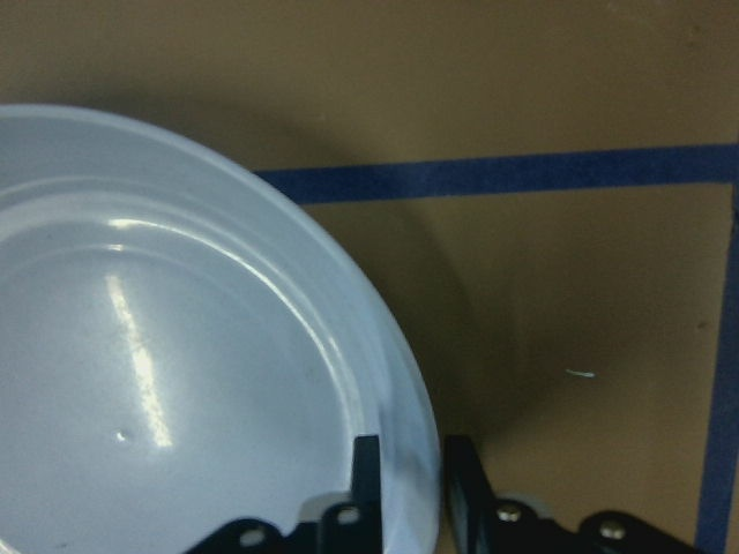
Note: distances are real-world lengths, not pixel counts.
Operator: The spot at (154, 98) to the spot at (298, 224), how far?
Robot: 5.3 cm
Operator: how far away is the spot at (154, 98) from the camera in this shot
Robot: 14.8 cm
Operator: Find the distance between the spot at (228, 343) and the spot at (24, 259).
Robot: 6.4 cm
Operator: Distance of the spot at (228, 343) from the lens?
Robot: 15.9 cm
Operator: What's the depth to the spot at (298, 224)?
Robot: 14.6 cm
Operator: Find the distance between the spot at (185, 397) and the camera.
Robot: 16.5 cm
